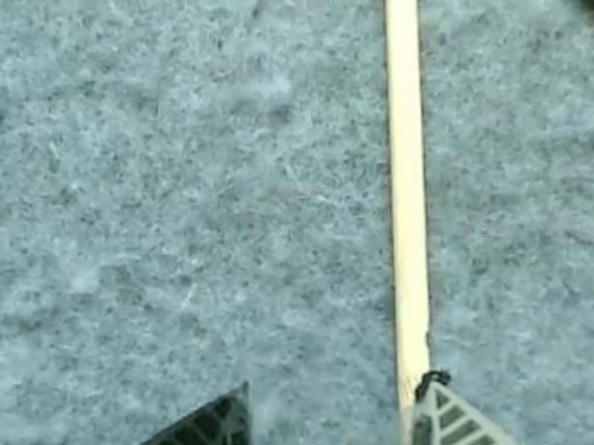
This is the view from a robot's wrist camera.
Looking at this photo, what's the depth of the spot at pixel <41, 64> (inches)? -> Roughly 6.0 inches.
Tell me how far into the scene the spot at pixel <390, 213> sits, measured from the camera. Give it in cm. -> I'd say 13.8 centimeters.
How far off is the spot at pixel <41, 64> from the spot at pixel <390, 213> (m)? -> Just about 0.074 meters.
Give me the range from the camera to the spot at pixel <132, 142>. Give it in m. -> 0.146 meters.
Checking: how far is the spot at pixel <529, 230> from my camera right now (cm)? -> Approximately 13.5 centimeters.
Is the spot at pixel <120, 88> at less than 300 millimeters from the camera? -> Yes
